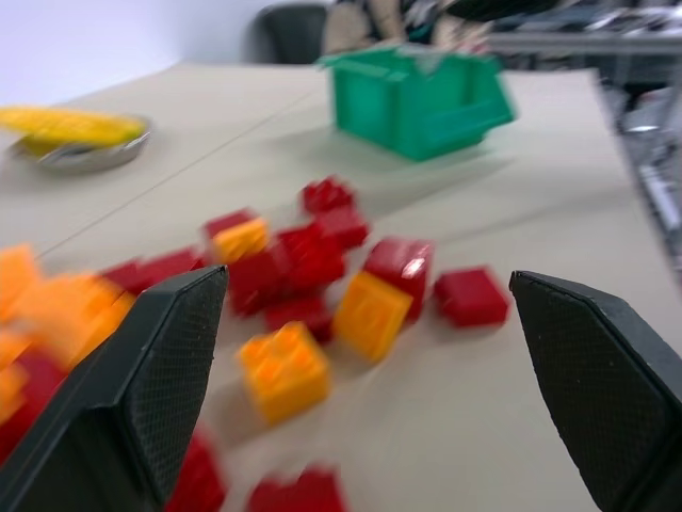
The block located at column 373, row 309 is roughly 0.031 meters across.
